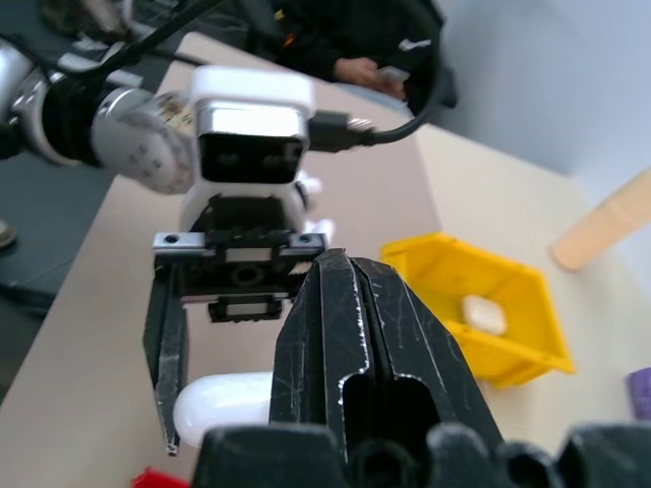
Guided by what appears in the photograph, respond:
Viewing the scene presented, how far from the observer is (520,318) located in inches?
16.80

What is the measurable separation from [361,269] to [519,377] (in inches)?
14.46

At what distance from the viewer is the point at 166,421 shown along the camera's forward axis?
0.434 feet

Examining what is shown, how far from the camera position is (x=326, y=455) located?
1.69 inches

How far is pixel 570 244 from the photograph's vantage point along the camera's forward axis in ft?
1.900

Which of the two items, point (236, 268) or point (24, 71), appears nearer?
point (236, 268)

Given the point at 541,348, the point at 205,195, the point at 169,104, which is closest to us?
the point at 205,195

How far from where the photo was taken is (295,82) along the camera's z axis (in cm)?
15.3

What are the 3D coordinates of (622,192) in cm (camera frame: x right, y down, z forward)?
(40.2, -6.7, 53.0)

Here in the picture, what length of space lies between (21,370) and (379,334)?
28.6cm

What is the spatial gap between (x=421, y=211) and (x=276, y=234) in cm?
40.7

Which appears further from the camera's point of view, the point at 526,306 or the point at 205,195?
the point at 526,306

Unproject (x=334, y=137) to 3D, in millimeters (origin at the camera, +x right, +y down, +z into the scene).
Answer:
(7, -51, 197)

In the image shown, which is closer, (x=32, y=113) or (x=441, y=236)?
(x=32, y=113)

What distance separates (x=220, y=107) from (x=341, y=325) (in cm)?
10.6

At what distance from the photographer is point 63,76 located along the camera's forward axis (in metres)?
0.256

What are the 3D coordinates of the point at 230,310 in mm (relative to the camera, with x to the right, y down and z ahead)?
(-42, 32, 189)

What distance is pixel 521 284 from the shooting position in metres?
0.431

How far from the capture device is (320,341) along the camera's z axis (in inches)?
2.49

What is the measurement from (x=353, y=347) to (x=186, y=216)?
0.149m

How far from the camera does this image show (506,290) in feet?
1.433

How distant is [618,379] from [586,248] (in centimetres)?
17.7

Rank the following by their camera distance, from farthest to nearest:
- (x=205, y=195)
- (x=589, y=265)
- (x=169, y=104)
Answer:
1. (x=589, y=265)
2. (x=169, y=104)
3. (x=205, y=195)
